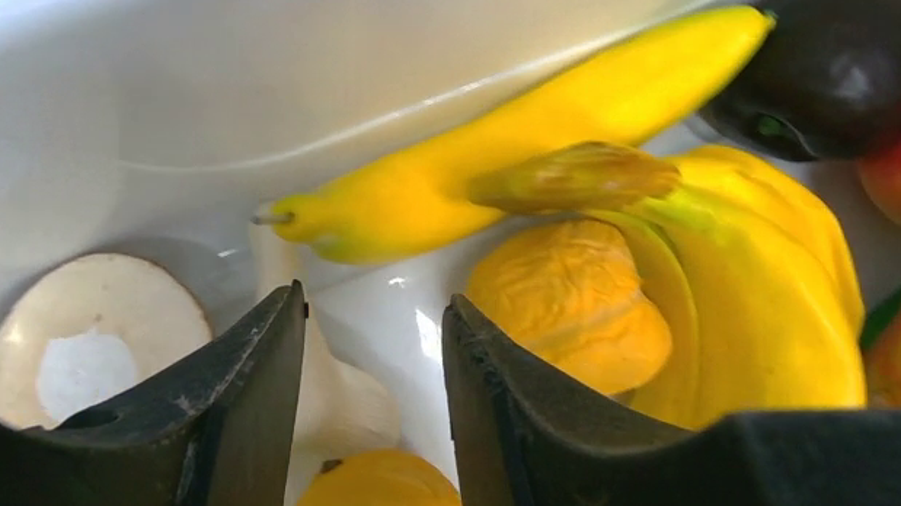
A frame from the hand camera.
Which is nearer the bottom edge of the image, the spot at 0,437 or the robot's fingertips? the spot at 0,437
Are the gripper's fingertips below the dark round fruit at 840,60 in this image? yes
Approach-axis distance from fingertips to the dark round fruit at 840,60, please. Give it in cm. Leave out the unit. 8.2
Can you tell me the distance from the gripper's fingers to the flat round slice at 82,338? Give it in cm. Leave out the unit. 9.9
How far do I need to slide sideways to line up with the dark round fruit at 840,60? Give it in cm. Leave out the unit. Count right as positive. 14.3
